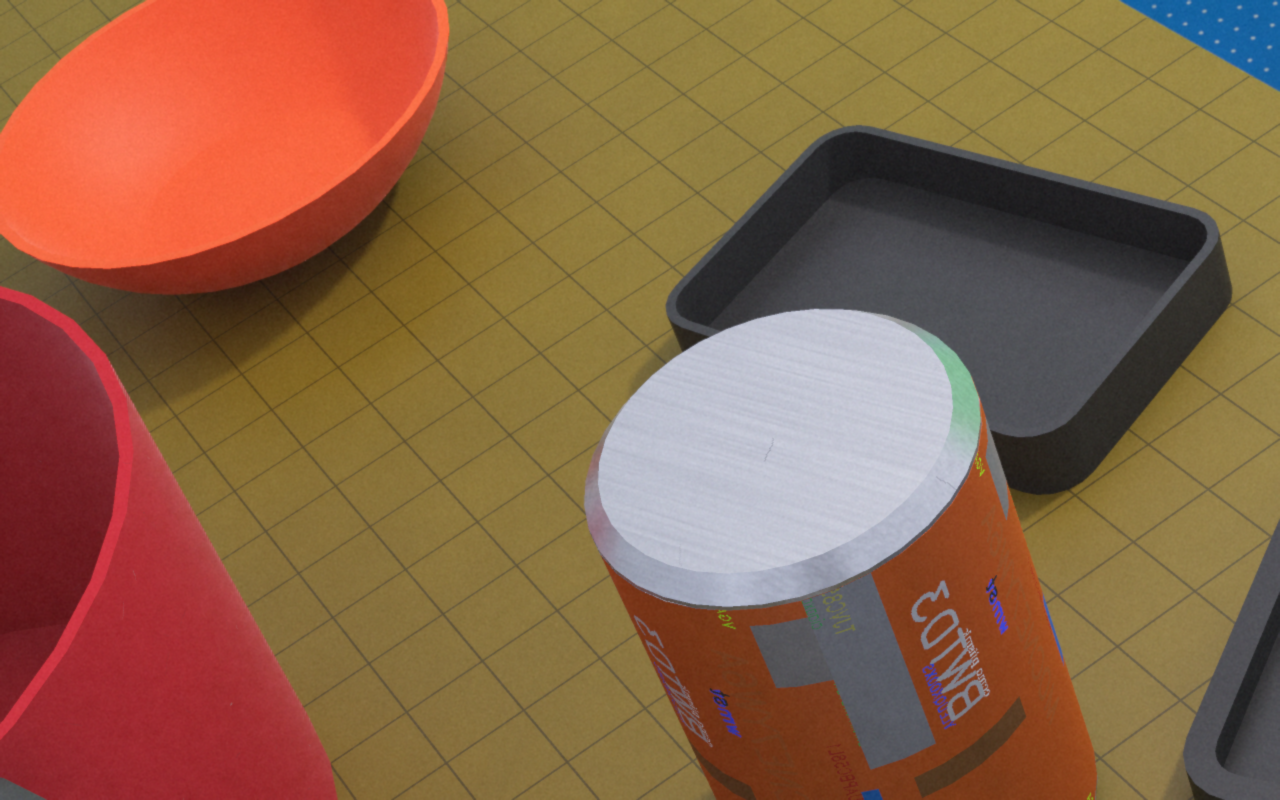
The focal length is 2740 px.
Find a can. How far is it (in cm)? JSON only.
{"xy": [835, 570], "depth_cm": 46.5}
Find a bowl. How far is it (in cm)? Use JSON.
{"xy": [218, 138], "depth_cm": 82.3}
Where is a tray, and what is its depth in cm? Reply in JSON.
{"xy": [985, 279], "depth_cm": 66.9}
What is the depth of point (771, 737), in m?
0.493
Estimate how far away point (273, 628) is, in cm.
66.4
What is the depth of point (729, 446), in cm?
49.2
